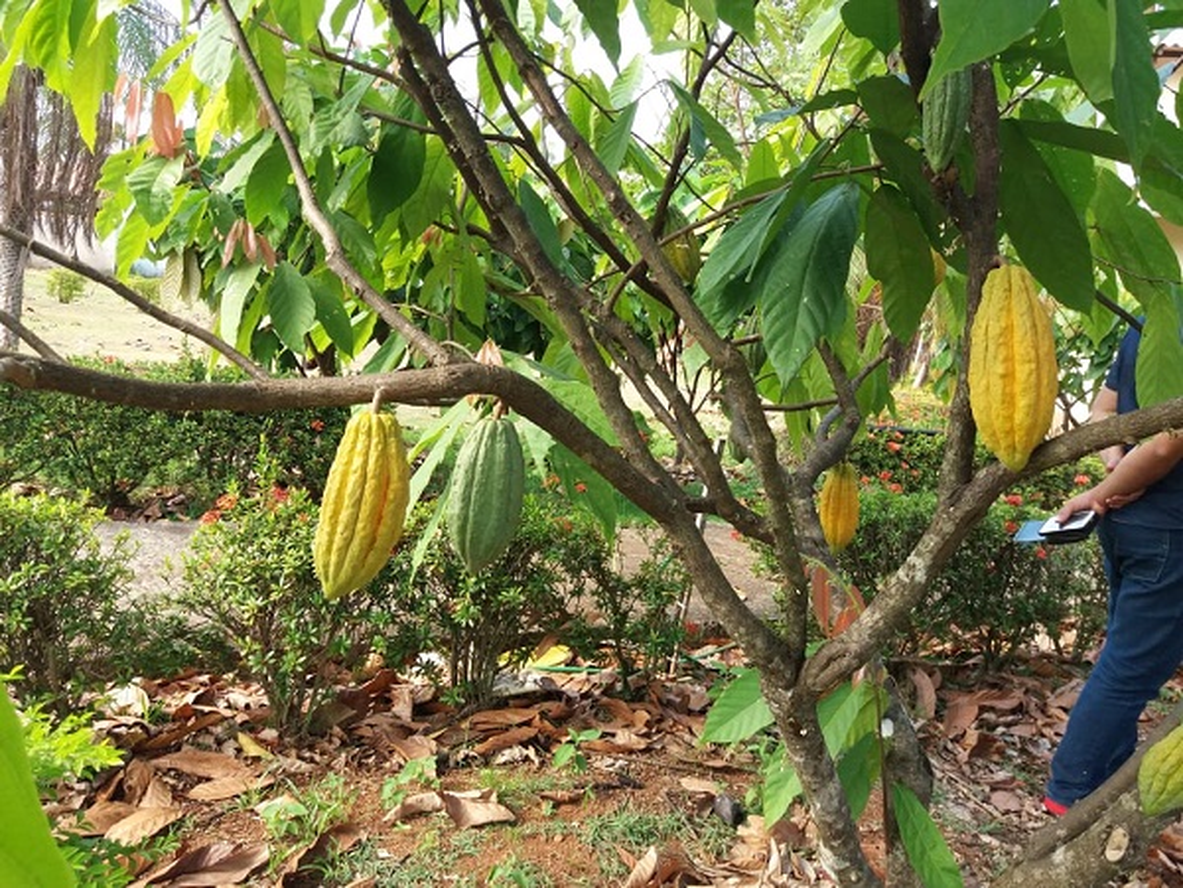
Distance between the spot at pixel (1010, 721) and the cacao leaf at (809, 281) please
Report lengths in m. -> 2.30
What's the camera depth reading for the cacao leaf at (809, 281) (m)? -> 1.39
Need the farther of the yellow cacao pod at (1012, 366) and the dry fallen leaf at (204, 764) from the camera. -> dry fallen leaf
